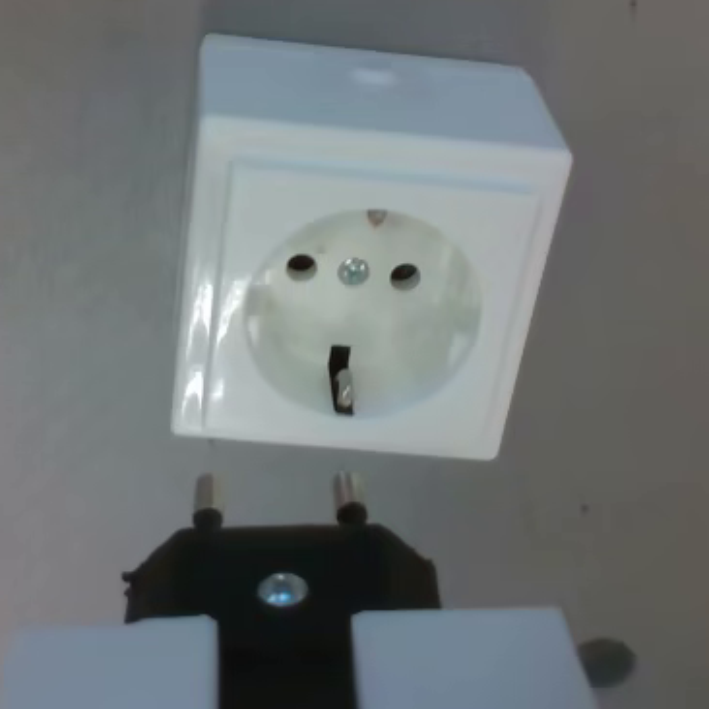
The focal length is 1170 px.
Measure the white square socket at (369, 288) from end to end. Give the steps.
True size ≈ 7.4 cm
Endpoints: (356, 447), (390, 56)
Size in the image = √((390 - 356)² + (447 - 56)²) = 392 px
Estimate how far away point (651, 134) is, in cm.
24.4
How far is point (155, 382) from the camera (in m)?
0.268
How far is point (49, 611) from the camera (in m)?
0.297
